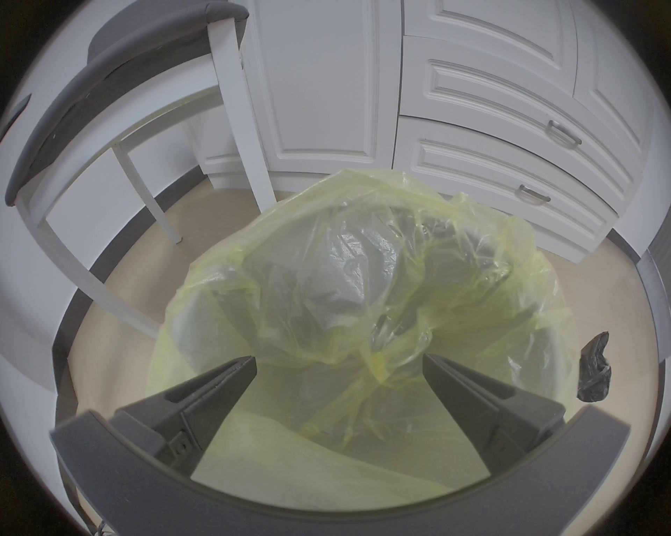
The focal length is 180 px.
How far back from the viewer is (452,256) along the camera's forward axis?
110 millimetres

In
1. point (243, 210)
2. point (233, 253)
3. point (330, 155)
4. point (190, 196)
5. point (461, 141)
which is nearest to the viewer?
point (233, 253)

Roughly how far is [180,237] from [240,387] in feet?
2.206

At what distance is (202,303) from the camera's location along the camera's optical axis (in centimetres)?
9.7

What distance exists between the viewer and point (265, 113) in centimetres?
39.6

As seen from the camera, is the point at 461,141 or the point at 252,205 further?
the point at 252,205

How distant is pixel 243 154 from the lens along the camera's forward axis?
0.165 meters

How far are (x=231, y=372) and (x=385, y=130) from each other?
0.504 meters

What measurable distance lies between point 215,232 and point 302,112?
0.439 metres

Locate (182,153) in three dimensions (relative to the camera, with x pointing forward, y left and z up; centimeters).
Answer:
(65.0, 77.2, 58.7)

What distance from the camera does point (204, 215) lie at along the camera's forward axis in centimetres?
59.2

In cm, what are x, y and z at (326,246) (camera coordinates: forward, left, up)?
(12.4, 0.6, 1.5)

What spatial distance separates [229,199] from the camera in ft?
2.104

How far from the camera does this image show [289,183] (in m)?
0.587

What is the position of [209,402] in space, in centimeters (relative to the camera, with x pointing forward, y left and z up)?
(4.8, 4.6, -4.9)

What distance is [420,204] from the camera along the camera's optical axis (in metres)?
0.110

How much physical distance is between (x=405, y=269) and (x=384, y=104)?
417 millimetres

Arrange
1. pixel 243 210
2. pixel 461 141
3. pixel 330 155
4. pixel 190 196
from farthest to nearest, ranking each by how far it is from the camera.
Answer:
pixel 190 196 → pixel 243 210 → pixel 330 155 → pixel 461 141

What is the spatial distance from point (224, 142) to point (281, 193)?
0.293 metres

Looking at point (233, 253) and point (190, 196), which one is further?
point (190, 196)

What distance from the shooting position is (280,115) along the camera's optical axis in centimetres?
39.6

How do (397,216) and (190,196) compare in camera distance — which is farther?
(190,196)

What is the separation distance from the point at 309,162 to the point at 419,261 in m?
0.505
